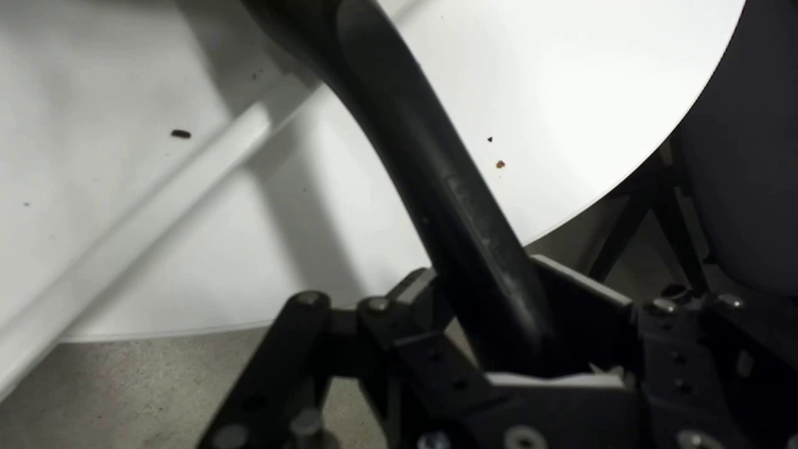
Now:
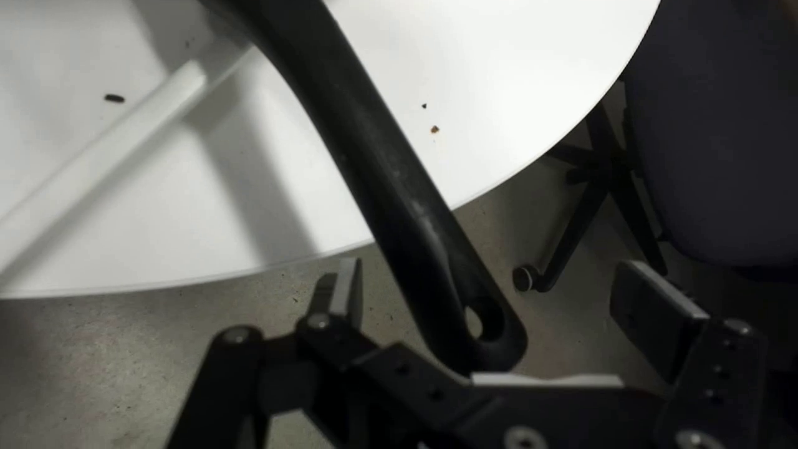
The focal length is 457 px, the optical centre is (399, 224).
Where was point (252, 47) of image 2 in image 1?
[321, 86]
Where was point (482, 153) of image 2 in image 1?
[549, 189]
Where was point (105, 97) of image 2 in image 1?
[171, 133]
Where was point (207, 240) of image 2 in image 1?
[265, 282]
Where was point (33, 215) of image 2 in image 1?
[99, 265]
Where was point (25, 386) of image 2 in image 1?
[64, 384]
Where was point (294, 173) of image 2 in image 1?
[355, 211]
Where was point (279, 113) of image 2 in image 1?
[342, 148]
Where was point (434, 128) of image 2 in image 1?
[499, 163]
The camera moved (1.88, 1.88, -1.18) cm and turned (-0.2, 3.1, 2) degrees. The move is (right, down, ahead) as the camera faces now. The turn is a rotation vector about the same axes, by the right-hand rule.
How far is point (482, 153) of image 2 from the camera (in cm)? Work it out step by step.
Match in image 1: (549, 189)
Lens distortion: small
Without the rotation = (549, 189) rotated by (0.2, -3.1, -2) degrees = (521, 183)
Parallax in x = 521 − 482 = 39 px
Pixels from centre = 521 − 399 = 122 px
Depth = (focal length × move right − pixels from centre × move ahead) / parallax = (457 × 1.88 − 122 × (-1.18)) / 39 = (859.16 − (-143.96)) / 39 = 1003.12 / 39 = 25.7 cm
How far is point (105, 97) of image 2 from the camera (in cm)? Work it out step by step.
Match in image 1: (171, 133)
Lens distortion: small
Without the rotation = (171, 133) rotated by (0.2, -3.1, -2) degrees = (136, 137)
Parallax in y = 137 − 97 = 40 px
Pixels from centre = 137 − 224 = -87 px
Depth = (focal length × move down − pixels from centre × move ahead) / parallax = (457 × 1.88 − (-87) × (-1.18)) / 40 = (859.16 − 102.66) / 40 = 756.5 / 40 = 18.9 cm
